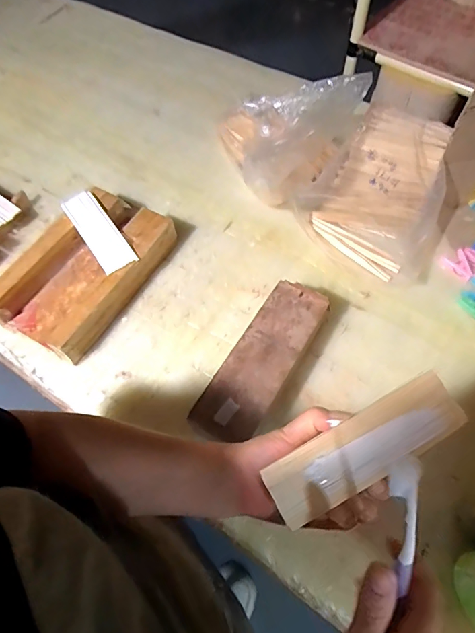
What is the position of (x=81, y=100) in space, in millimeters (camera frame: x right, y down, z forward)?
(-410, -569, 1087)

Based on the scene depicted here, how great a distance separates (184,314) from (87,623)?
472 mm

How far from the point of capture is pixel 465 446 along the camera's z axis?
567 mm

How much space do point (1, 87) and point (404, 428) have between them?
1.156 m

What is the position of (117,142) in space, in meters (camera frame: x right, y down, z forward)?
(-0.256, -0.372, 0.882)

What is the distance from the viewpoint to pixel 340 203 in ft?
2.516

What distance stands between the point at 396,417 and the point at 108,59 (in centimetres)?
120.5

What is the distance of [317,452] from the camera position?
333 millimetres

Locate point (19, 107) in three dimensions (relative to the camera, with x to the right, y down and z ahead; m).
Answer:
(-0.528, -0.506, 1.001)

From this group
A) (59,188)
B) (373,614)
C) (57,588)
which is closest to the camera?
(57,588)

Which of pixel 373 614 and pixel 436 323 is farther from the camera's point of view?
pixel 436 323

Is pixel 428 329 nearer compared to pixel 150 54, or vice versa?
pixel 428 329

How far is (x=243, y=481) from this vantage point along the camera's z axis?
1.160 ft

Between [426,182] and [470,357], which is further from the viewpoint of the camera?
[426,182]

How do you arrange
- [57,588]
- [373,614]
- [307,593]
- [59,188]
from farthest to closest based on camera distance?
[59,188]
[307,593]
[373,614]
[57,588]

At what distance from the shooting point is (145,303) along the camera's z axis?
678 mm

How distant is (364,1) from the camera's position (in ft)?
2.976

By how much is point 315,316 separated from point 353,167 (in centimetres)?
35.8

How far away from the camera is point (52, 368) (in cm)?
63.2

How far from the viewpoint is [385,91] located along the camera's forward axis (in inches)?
39.08

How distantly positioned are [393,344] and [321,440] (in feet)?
1.176

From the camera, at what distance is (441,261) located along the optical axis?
0.693 m

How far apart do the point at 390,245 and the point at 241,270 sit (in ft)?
0.855
